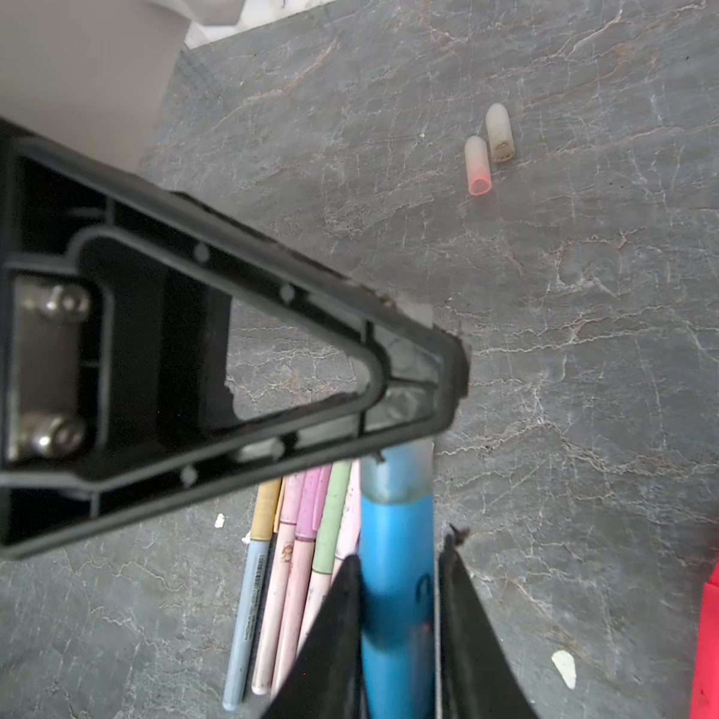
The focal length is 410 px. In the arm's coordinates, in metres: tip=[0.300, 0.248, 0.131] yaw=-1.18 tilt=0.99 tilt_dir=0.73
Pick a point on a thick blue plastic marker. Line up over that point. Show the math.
Thick blue plastic marker: pixel (398, 524)
Spot straight below the gripper: (509, 571)
Gap right in the picture ≈ 0.010 m (as if seen from straight overhead; perspective puts the point's pixel left of the landing spot)
Gap up in the picture ≈ 0.010 m
Picture right, in the arm's axes = (cos(yaw), sin(yaw)) = (cos(-1.18), sin(-1.18)) = (0.381, -0.925)
Picture up, in the arm's axes = (-sin(yaw), cos(yaw)) = (0.925, 0.381)
Move = gap right × picture right + gap up × picture up = 0.010 × (0.381, -0.925) + 0.010 × (0.925, 0.381) = (0.013, -0.005) m
Target = tip + move = (0.300, 0.248) + (0.013, -0.005) = (0.313, 0.243) m
Length of the move = √(0.013² + (-0.005)²) = 0.014 m
Already lined up (within 0.02 m)? 0.014 < 0.02, so yes
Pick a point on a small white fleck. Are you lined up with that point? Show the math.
Small white fleck: pixel (564, 670)
Spot straight below the gripper: (509, 571)
Gap right in the picture ≈ 0.019 m
Gap up in the picture ≈ -0.034 m
Picture right, in the arm's axes = (cos(yaw), sin(yaw)) = (cos(-1.18), sin(-1.18)) = (0.381, -0.925)
Picture up, in the arm's axes = (-sin(yaw), cos(yaw)) = (0.925, 0.381)
Move = gap right × picture right + gap up × picture up = 0.019 × (0.381, -0.925) + (-0.034) × (0.925, 0.381) = (-0.024, -0.031) m
Target = tip + move = (0.300, 0.248) + (-0.024, -0.031) = (0.276, 0.217) m
Length of the move = √((-0.024)² + (-0.031)²) = 0.039 m
Lined up (within 0.02 m)? 0.039 ≥ 0.02, so no
